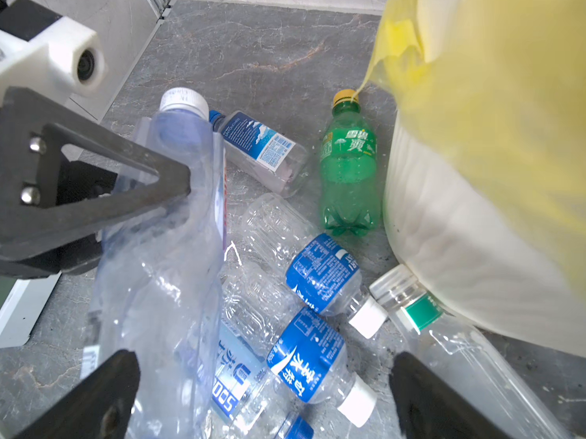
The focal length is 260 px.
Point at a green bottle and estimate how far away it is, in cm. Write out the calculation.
Position in the image: (349, 167)
Endpoints: (319, 162), (376, 162)
Size in pixels = 376 − 319 = 57 px
Actual size ≈ 5.8 cm
Distance = focal length × actual size ÷ size in pixels = 260 × 5.8 ÷ 57 = 26.5 cm
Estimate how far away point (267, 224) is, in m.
0.272
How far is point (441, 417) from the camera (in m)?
0.068
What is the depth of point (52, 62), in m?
0.150
